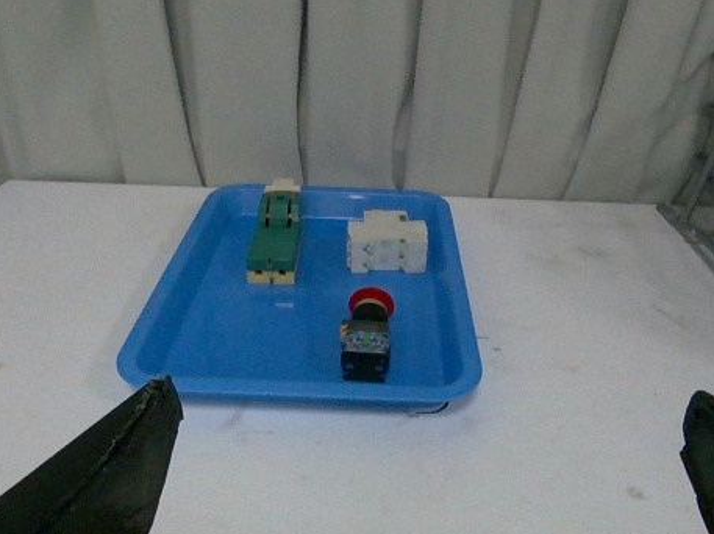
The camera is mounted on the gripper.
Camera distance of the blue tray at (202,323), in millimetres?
I'd say 532 millimetres.
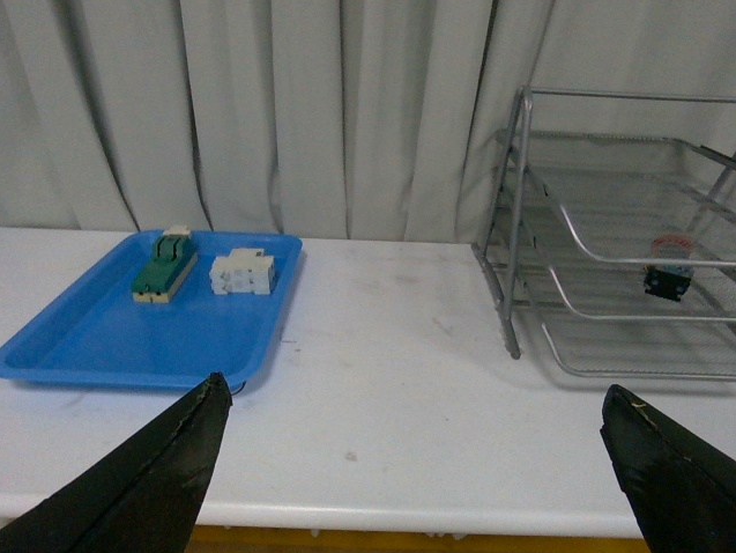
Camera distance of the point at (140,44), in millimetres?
I'd say 593 millimetres.
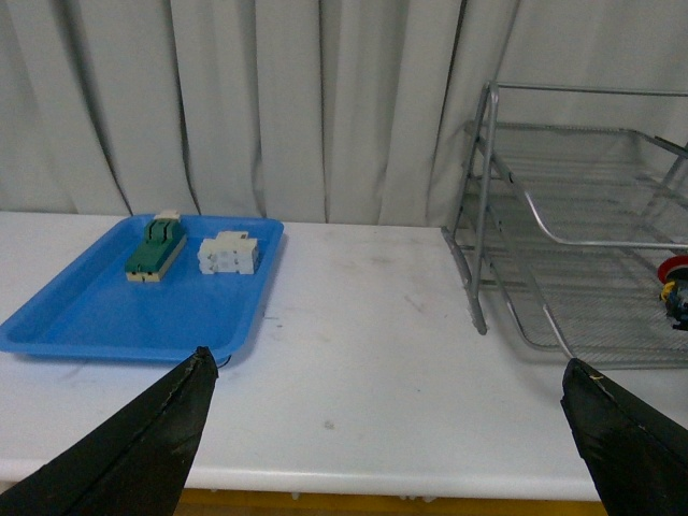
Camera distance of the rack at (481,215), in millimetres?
I'd say 525 millimetres.
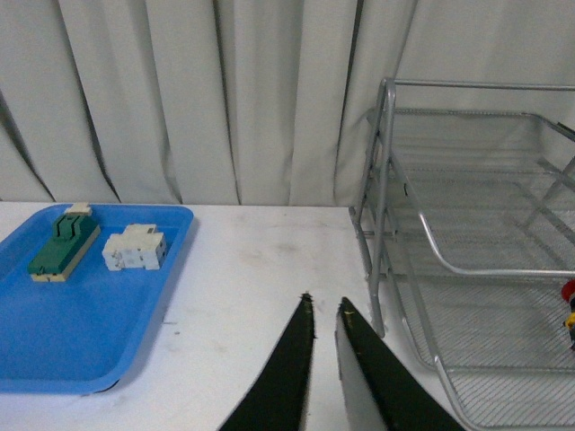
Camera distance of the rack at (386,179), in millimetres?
I'd say 417 millimetres.
